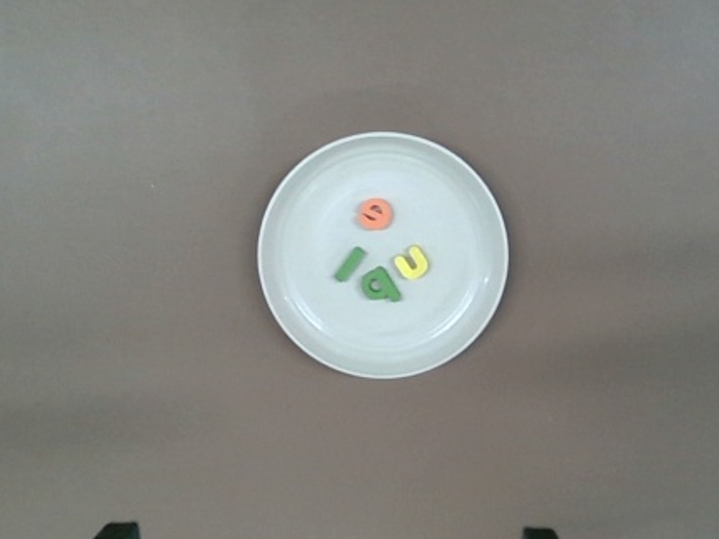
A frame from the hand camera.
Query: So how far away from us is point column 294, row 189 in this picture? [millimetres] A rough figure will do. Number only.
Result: 516
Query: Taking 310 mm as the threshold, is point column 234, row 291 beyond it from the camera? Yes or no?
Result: yes
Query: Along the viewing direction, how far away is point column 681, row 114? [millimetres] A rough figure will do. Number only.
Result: 504
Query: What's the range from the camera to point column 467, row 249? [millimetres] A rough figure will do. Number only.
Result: 525
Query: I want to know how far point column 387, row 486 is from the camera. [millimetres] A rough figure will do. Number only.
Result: 578
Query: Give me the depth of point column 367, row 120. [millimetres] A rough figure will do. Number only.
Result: 519
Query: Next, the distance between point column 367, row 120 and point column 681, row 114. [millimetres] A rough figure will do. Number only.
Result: 247
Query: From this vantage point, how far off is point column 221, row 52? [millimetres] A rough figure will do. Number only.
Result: 515
